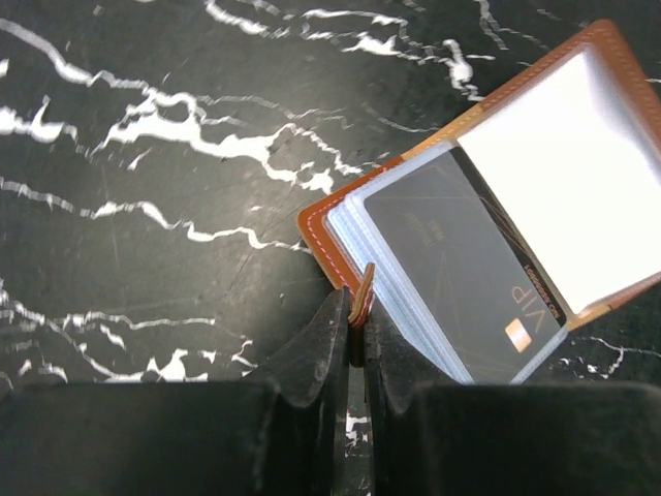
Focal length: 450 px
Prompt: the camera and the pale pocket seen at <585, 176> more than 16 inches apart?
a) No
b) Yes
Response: a

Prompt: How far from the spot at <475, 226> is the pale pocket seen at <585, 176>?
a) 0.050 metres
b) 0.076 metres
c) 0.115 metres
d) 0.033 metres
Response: a

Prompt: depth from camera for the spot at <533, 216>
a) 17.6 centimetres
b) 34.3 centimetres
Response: a

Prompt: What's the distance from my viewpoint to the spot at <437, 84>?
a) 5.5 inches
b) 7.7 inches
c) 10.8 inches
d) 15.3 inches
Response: b

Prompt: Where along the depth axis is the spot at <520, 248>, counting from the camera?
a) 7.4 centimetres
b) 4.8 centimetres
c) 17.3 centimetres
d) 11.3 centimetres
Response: c

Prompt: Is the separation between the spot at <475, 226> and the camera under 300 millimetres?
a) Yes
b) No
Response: a

